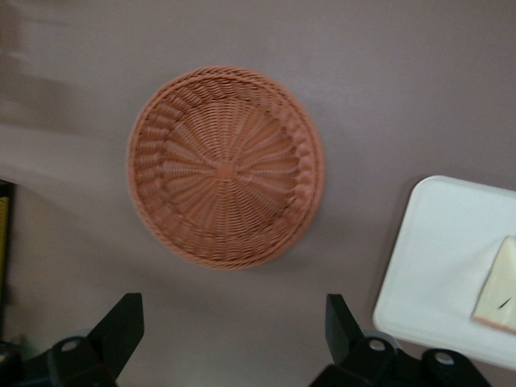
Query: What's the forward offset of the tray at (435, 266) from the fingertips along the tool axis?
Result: about 0.304 m
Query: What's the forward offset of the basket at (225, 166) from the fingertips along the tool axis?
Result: about 0.338 m
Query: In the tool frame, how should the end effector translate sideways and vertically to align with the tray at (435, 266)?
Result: 0.286 m right, 0.106 m down
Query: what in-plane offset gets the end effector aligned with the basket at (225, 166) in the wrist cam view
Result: 0.040 m left, 0.046 m up
